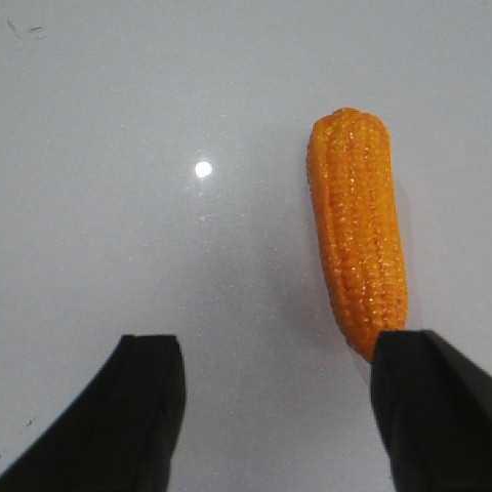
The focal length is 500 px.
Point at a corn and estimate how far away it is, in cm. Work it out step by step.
Location: (349, 161)
Endpoints: (319, 239), (398, 229)
Span in pixels = √((398 − 319)² + (239 − 229)²) = 80 px
True span ≈ 3.9 cm
Distance from the camera = focal length × true span ÷ span in pixels = 500 × 3.9 ÷ 80 = 24.4 cm
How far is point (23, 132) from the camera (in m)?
0.345
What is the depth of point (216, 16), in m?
0.366
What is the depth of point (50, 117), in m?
0.348
